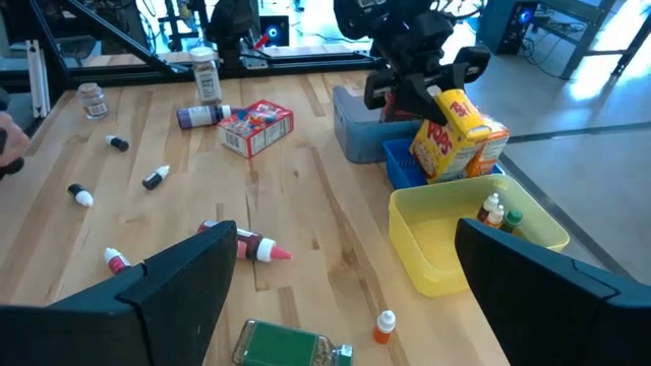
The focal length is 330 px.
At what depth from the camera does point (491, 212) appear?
0.444 meters

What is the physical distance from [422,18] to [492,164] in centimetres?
21.8

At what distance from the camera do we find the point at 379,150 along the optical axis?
0.544m

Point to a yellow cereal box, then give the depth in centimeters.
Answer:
(455, 129), 41.5 centimeters

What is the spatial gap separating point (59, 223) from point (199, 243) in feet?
1.580

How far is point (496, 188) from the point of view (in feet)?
1.498

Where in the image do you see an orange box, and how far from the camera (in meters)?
(491, 149), 0.439 meters

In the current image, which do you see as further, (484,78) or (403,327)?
(484,78)

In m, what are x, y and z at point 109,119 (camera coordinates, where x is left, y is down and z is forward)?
(0.409, -0.118, 0.628)

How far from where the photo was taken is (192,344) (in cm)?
7.7

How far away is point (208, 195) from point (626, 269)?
1.787m

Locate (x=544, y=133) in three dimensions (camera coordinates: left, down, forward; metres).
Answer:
(-1.513, -0.322, 2.231)

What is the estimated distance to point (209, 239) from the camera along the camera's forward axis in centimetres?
8.9

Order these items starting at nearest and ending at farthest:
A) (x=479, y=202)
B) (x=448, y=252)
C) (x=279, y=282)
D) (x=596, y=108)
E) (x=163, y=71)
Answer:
1. (x=279, y=282)
2. (x=448, y=252)
3. (x=479, y=202)
4. (x=163, y=71)
5. (x=596, y=108)

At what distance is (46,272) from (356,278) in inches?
14.46

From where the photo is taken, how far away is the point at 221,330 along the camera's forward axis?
34.7 centimetres

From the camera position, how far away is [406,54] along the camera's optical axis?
0.449m

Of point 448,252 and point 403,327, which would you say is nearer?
point 403,327

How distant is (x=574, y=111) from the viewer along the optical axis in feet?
8.120
